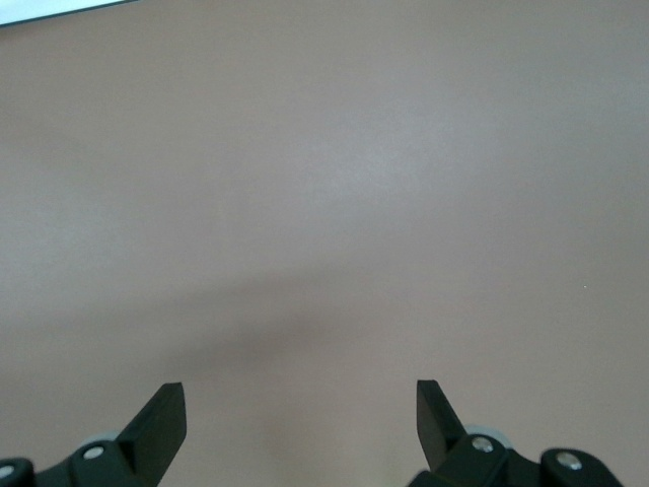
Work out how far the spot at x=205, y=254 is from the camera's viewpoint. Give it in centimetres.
Its depth is about 64.8 centimeters.

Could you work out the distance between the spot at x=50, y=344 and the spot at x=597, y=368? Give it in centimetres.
Roughly 93.0 centimeters.

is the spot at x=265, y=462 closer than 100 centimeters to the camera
yes

